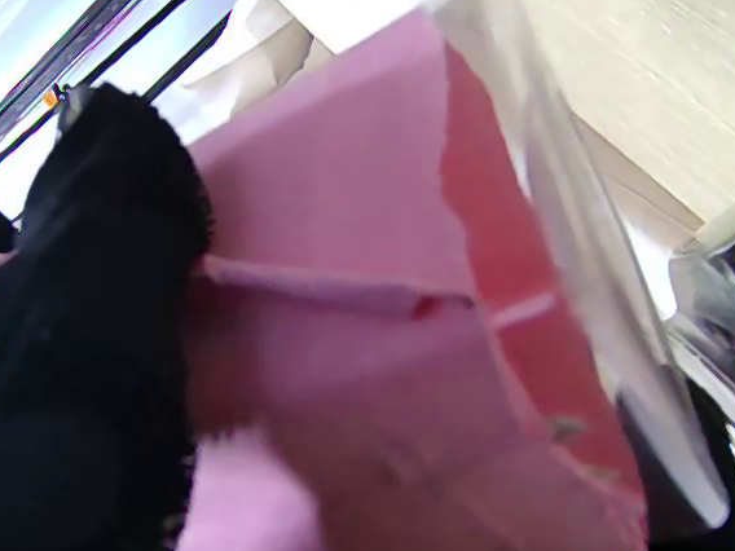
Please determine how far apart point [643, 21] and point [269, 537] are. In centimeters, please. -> 42.6 centimeters
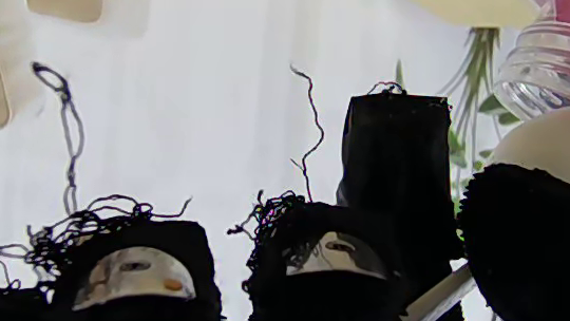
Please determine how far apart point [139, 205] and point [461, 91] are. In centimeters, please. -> 65.6 centimeters
